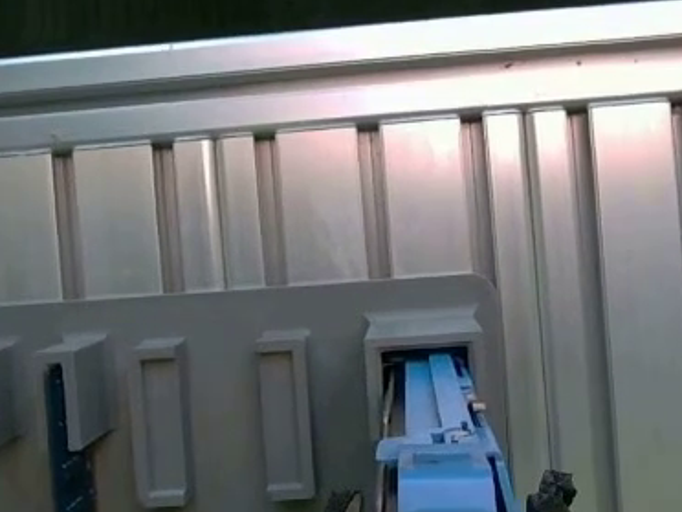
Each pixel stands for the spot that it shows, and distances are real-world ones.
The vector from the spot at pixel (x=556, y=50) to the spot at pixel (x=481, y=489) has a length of 0.190 m.
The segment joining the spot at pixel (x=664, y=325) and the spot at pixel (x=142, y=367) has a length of 0.194 m.
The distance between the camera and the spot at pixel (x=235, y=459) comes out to 0.278 m.
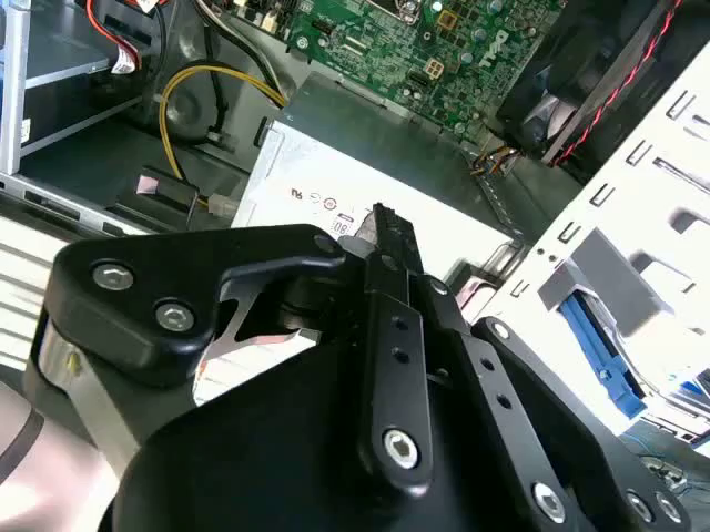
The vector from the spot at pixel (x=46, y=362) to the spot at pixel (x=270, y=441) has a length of 0.046 m.
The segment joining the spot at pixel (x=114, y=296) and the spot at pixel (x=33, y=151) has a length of 0.214 m.
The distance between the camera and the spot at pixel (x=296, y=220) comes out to 0.225 m.
